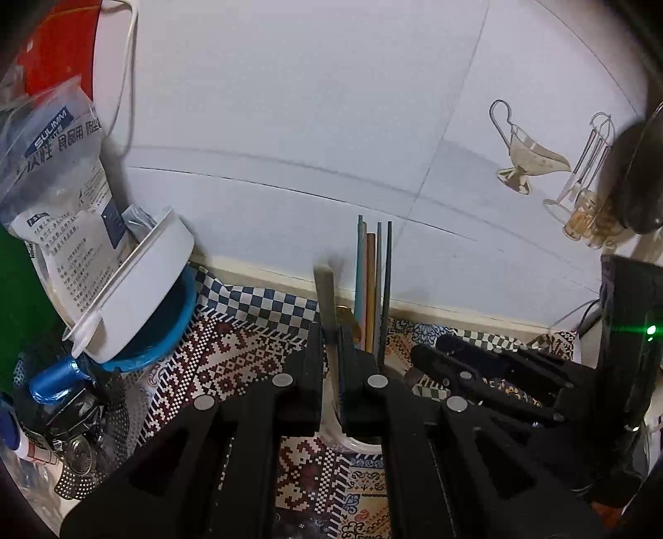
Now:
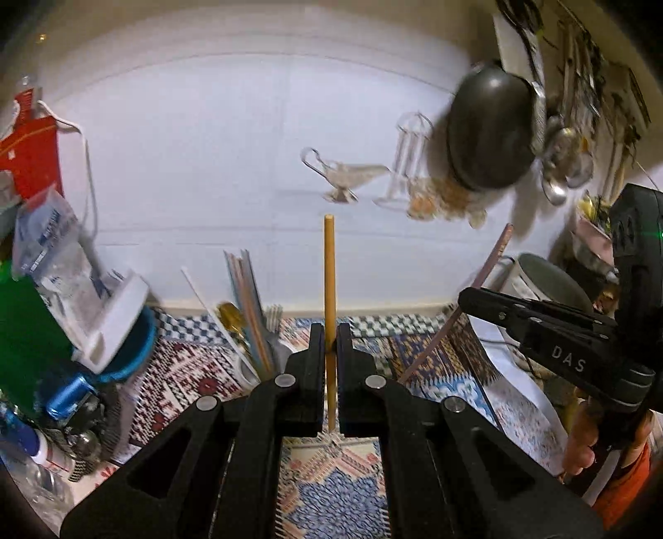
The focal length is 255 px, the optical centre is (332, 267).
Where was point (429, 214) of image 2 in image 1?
[578, 234]
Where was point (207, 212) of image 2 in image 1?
[322, 142]
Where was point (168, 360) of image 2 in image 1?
[206, 346]
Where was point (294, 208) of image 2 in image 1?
[457, 175]
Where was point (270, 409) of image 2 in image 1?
on the gripper
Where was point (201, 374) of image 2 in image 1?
[252, 376]
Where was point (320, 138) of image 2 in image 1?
[517, 93]
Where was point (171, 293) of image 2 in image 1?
[227, 250]
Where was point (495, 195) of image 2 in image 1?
[629, 233]
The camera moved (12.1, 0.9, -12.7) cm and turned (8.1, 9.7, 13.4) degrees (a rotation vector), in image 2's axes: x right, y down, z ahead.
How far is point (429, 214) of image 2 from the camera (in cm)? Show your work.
Match in image 1: (578, 234)
Lens distortion: too large to triangulate
Depth by eye ≈ 42.5 cm
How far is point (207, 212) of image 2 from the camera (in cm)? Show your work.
Match in image 1: (322, 142)
Lens distortion: too large to triangulate
Depth by eye ≈ 35.2 cm
